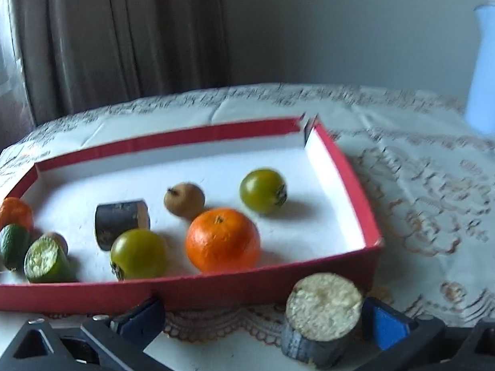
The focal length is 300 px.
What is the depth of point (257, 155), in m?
0.291
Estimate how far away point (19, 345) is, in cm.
6.6
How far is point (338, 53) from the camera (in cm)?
93.9
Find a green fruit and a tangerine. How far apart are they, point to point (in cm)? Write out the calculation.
Green fruit: at (262, 190), depth ≈ 20.6 cm
Tangerine: at (222, 241), depth ≈ 15.8 cm
Difference in the image plane ≈ 3.9 cm
Depth difference = 20.6 − 15.8 = 4.8 cm
Distance = √(difference in the image plane² + depth difference²) = √(3.9² + 4.8²) = 6.2 cm
